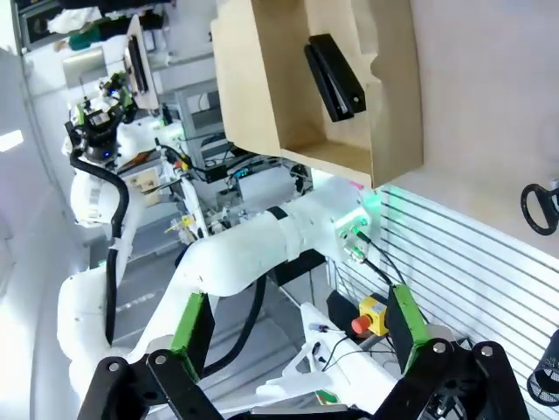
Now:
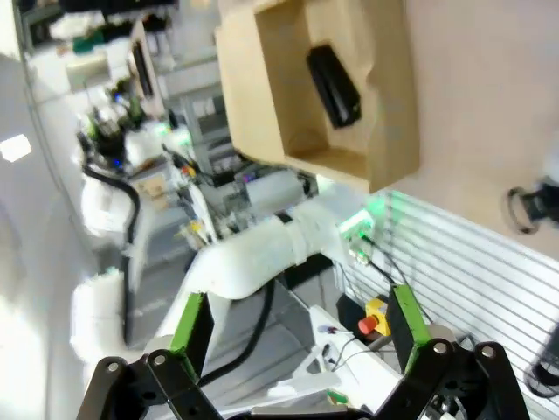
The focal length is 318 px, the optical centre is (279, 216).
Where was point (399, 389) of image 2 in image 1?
on the gripper
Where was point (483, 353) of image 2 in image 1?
on the gripper
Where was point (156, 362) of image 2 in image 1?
on the gripper
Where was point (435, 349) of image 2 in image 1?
on the gripper
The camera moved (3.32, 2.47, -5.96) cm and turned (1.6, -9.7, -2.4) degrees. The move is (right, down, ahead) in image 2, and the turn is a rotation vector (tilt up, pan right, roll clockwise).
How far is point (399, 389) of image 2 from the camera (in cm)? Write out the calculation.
Same point in image 1: it moves with the camera, so can't triangulate
Estimated depth ≈ 7.8 cm
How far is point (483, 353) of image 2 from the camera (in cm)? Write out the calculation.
Same point in image 1: it moves with the camera, so can't triangulate
Estimated depth ≈ 8.3 cm
